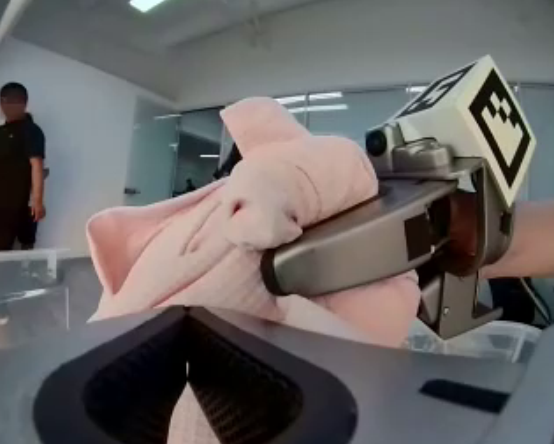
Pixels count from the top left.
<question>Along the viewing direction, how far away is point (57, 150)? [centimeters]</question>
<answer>208.4</answer>
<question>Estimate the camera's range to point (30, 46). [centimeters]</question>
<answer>151.9</answer>
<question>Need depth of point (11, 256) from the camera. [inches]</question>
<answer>8.8</answer>
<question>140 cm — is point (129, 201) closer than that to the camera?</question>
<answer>No.</answer>
